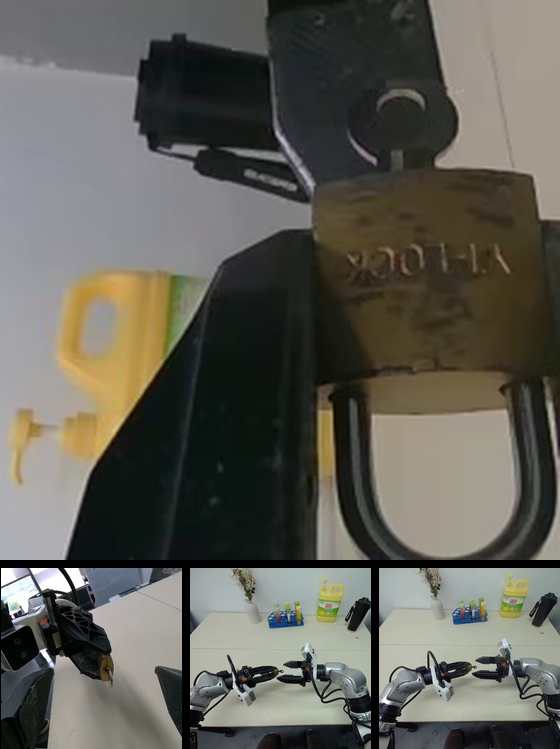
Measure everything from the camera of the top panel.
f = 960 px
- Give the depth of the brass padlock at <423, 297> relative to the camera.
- 0.092 metres.
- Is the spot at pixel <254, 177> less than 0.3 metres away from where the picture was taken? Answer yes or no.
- No.
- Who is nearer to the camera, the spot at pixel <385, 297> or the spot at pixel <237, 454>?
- The spot at pixel <237, 454>.
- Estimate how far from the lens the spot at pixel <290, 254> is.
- 0.092 metres.
